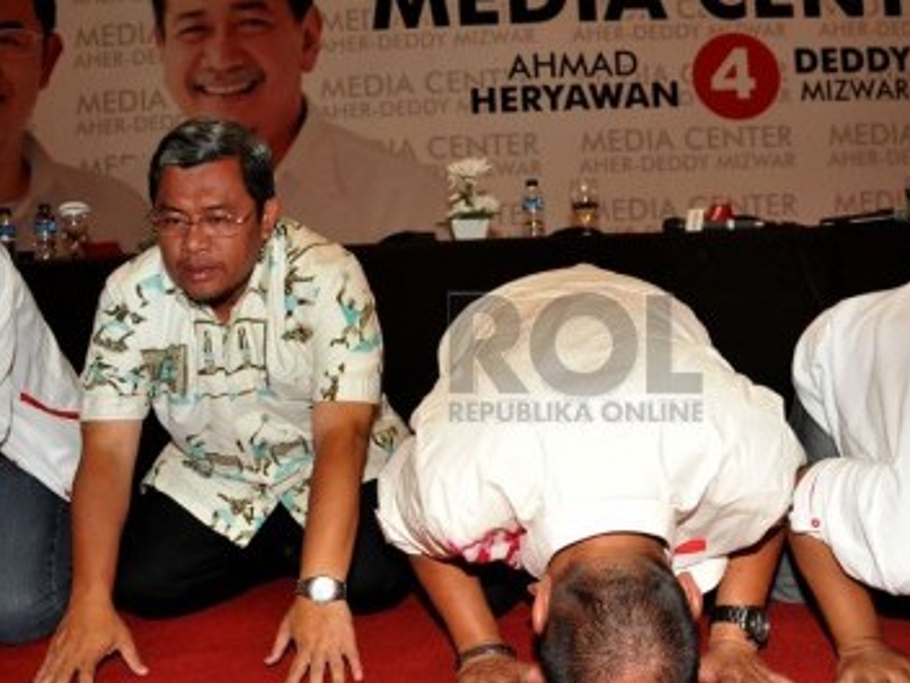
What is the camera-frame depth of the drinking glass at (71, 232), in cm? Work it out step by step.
Edge pixels: (73, 201), (73, 257)
Physical span across the line of sight ~ 14.8 cm
Span in pixels = 257 - 201 = 56 px
Focal length ~ 1160 px
Distance = focal length * physical span / span in pixels = 1160 * 14.8 / 56 = 306.6 cm
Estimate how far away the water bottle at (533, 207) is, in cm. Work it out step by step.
Edge pixels: (532, 177), (532, 236)
Physical span across the line of sight ~ 17.5 cm
Span in pixels = 236 - 177 = 59 px
Distance = focal length * physical span / span in pixels = 1160 * 17.5 / 59 = 344.1 cm
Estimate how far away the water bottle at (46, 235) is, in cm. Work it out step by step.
Edge pixels: (44, 203), (44, 260)
Physical span across the line of sight ~ 15.5 cm
Span in pixels = 260 - 203 = 57 px
Distance = focal length * physical span / span in pixels = 1160 * 15.5 / 57 = 315.4 cm
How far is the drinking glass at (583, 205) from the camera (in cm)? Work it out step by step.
Edge pixels: (586, 179), (584, 231)
Physical span across the line of sight ~ 14.7 cm
Span in pixels = sqrt((586 - 584)**2 + (231 - 179)**2) = 52 px
Distance = focal length * physical span / span in pixels = 1160 * 14.7 / 52 = 327.9 cm
